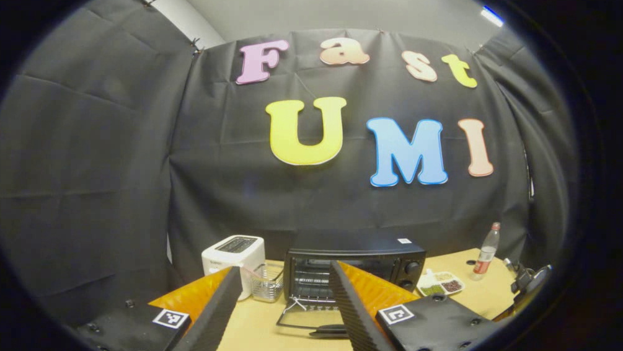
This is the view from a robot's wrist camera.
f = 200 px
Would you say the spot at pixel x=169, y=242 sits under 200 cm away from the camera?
Yes.
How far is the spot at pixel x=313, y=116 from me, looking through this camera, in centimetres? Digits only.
83.4
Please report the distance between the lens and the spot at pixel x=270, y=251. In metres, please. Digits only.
0.791
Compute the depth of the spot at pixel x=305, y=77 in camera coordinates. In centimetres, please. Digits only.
85.9
